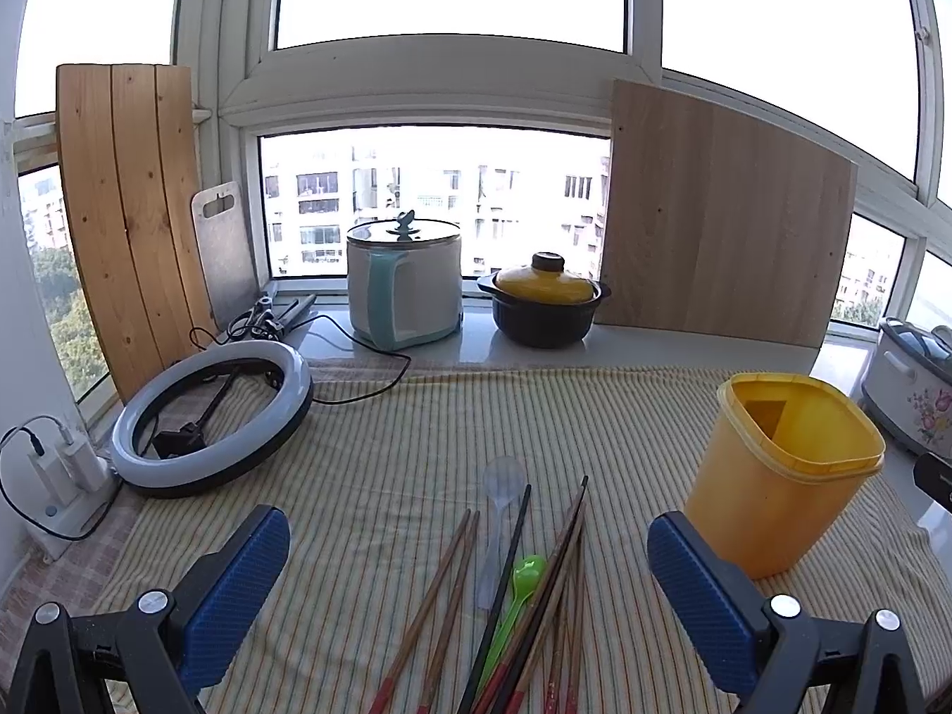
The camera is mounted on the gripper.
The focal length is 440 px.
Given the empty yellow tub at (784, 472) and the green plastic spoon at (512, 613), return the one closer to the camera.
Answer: the empty yellow tub
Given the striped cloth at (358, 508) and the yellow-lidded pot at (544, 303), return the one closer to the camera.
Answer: the striped cloth
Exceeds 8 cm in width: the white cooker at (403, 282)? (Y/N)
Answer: Y
